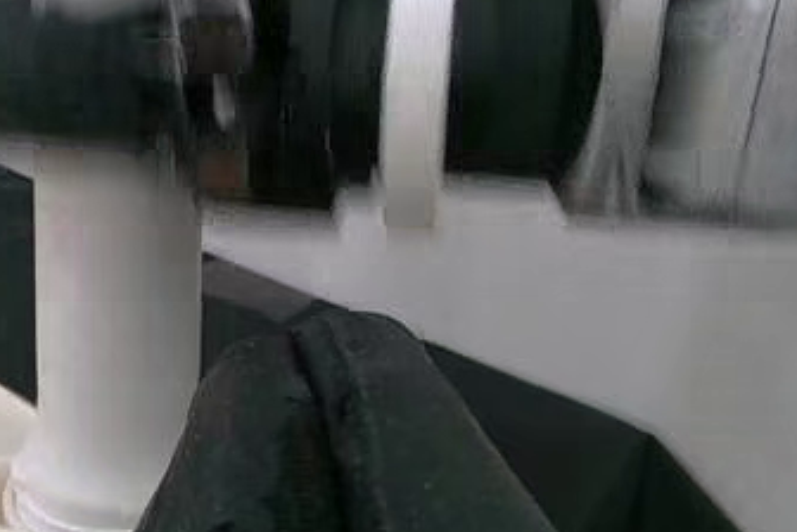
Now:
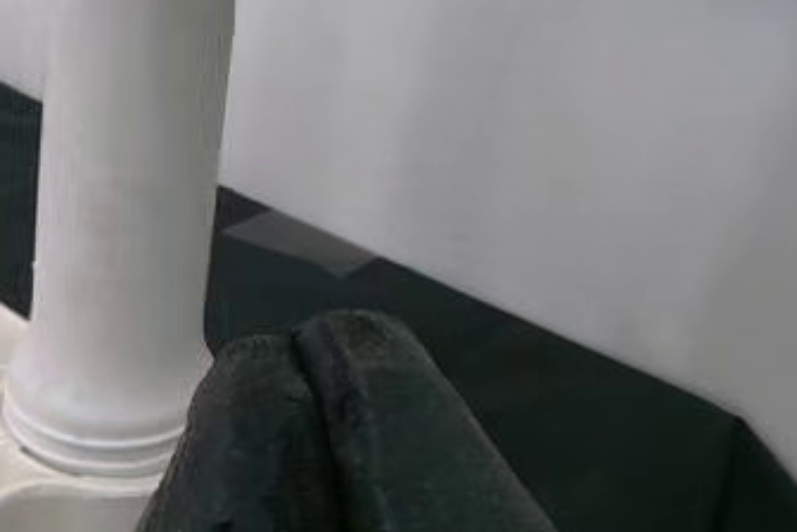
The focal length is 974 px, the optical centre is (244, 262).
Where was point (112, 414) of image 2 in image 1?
[116, 504]
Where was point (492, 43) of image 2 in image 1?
hidden
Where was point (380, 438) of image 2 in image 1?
on the gripper
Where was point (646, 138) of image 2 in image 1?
hidden
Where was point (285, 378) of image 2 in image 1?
on the gripper
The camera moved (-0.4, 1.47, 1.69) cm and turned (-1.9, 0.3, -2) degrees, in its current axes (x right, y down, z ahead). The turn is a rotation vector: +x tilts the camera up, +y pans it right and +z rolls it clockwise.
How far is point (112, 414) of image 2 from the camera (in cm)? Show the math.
Match in image 1: (116, 504)
Lens distortion: small
Corrected for the turn = (116, 504) rotated by (1.9, -0.3, 2) degrees = (104, 465)
Shift in y = 465 − 414 = 51 px
Pixels from centre = 465 − 262 = 203 px
Depth = (focal length × move down − pixels from centre × move ahead) ÷ shift = (974 × 1.47 − 203 × 1.69) ÷ 51 = (1431.78 − 343.07) ÷ 51 = 1088.71 ÷ 51 = 21.3 cm
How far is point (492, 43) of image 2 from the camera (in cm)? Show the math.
Match in image 1: hidden, so can't triangulate
Depth by eye ≈ 37.7 cm
